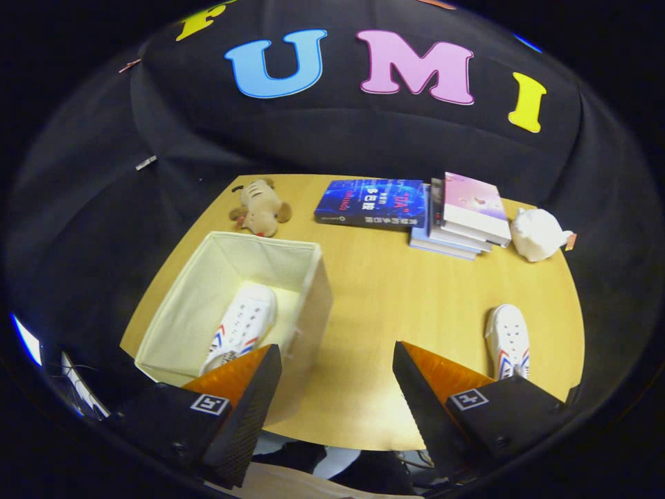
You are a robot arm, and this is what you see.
quick check: the round wooden desk @ (387, 304) or the spot at pixel (246, 179) closer to cam?
the round wooden desk @ (387, 304)
Taking depth into account, what's the distance between the spot at pixel (300, 353) and the spot at pixel (341, 251)? Roughly is fine.
30 cm
How much extra distance from the camera does the spot at pixel (272, 121) have compared with the glossy dark blue book @ (371, 202)? Roughly is fine.
12 cm
